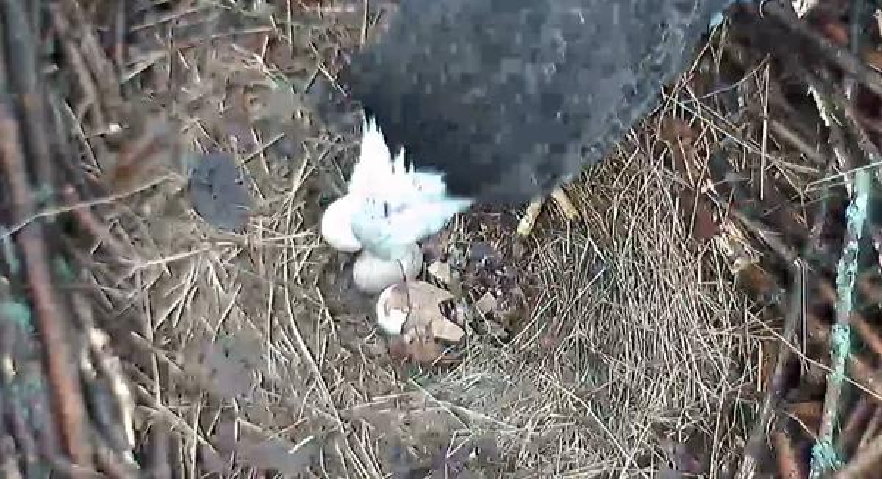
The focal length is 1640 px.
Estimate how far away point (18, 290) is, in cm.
145.1
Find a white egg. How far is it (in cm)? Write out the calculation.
Location: (385, 269)
Edges: (353, 279), (422, 259)
Apparent size = √((422 − 353)² + (279 − 259)²) = 72 px
Actual size ≈ 6.9 cm
Depth = focal length × actual size / apparent size = 1640 × 6.9 / 72 = 157.2 cm
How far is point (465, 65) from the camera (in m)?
1.388
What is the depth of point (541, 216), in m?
1.644
